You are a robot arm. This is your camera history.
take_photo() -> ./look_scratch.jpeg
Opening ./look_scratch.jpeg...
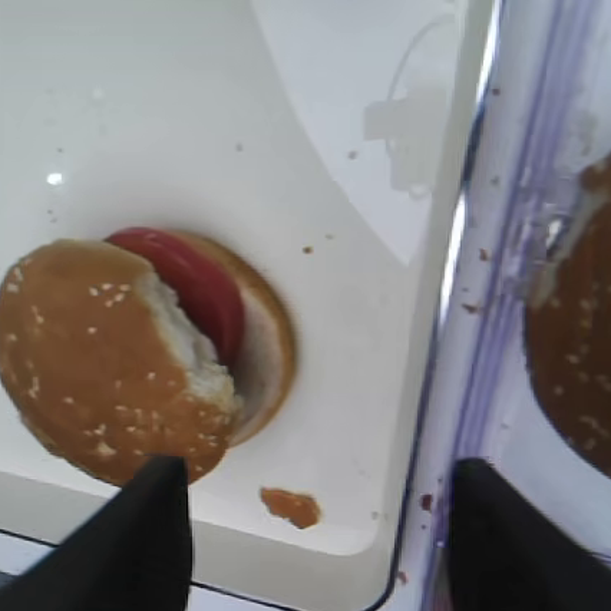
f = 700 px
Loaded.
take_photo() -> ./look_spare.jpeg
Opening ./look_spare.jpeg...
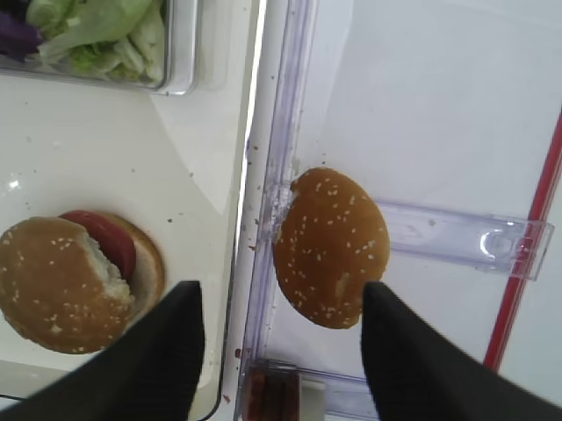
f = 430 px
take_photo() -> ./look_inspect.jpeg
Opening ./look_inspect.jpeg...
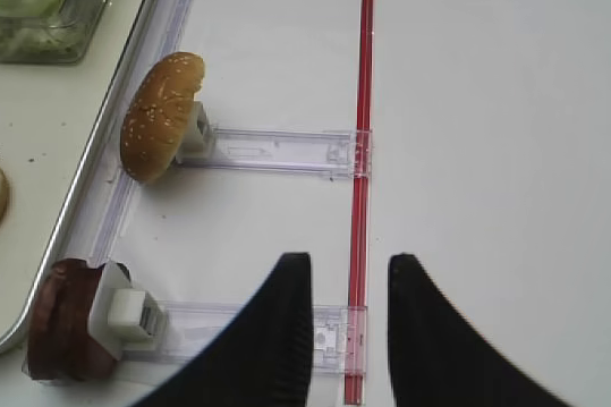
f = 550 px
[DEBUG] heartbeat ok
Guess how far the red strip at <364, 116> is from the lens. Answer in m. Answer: I'd estimate 0.426 metres.
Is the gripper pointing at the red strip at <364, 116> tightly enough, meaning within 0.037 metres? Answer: No.
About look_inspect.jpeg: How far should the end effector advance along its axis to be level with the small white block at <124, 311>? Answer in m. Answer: About 0.140 metres along the axis.
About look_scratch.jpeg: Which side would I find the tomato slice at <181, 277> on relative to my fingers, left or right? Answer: left
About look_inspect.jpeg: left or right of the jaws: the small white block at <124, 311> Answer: From what I can see, left.
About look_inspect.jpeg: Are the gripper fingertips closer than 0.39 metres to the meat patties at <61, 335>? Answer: Yes.
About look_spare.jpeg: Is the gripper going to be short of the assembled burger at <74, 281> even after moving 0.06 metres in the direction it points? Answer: Yes.
